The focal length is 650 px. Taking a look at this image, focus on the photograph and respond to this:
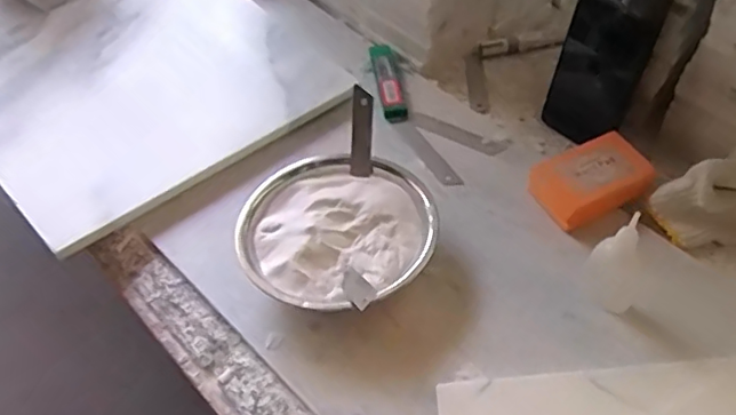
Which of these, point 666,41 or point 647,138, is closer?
point 666,41

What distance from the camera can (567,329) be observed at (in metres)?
0.47

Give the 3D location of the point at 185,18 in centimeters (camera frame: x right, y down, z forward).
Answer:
(-18.7, -19.6, 75.1)

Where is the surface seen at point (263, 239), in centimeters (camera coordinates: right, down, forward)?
(-7.8, 2.7, 52.4)

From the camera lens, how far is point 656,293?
481 mm

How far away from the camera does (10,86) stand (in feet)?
2.21

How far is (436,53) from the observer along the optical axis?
689 millimetres

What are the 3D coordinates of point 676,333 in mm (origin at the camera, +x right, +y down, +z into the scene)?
(233, 95, 458)

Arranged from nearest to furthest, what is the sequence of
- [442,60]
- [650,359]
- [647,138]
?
[650,359]
[647,138]
[442,60]

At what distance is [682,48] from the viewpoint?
0.55 metres

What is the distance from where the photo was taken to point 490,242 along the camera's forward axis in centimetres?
52.5

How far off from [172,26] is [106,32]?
6.6cm

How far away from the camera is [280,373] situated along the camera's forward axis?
0.49 meters

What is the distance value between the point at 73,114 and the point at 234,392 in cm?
34.2

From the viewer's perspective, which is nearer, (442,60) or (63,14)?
(442,60)

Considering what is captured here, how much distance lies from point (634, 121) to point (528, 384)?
315 mm

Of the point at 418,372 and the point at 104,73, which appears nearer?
the point at 418,372

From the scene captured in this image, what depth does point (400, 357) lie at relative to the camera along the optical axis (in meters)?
0.47

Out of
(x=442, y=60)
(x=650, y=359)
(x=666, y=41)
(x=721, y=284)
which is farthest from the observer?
(x=442, y=60)

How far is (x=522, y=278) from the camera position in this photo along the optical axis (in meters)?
0.50

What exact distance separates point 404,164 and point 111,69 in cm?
31.6

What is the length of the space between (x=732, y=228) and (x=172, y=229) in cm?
48.0

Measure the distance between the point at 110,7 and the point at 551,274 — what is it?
559mm
